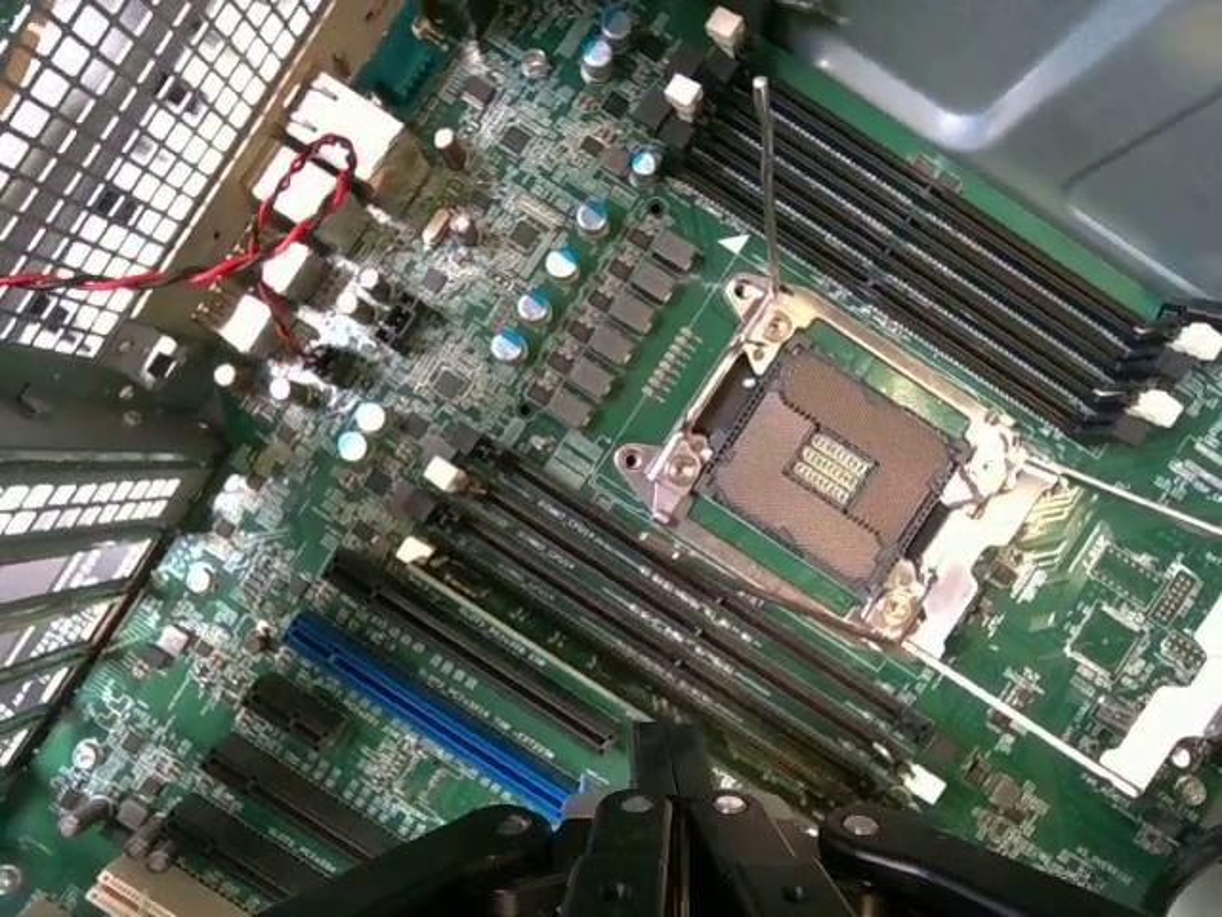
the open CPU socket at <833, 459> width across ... 2.3 in
